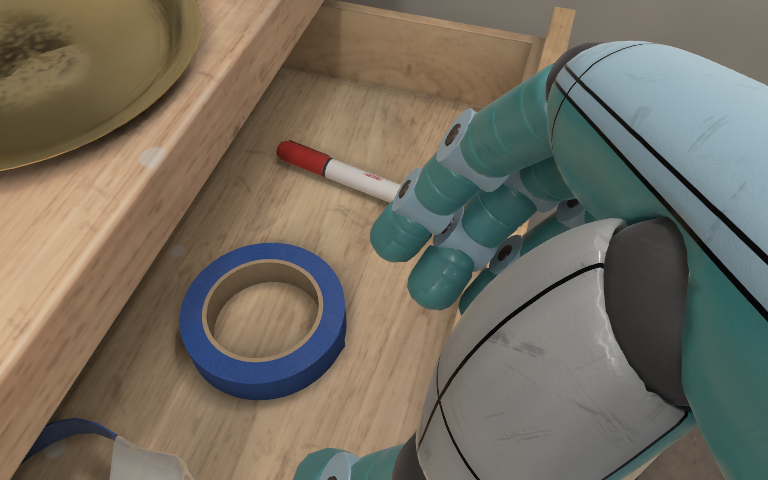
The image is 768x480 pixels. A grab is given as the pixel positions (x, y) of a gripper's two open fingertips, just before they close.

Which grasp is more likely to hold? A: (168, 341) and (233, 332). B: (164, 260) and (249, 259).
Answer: A

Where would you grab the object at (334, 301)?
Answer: [[293, 324], [306, 236]]

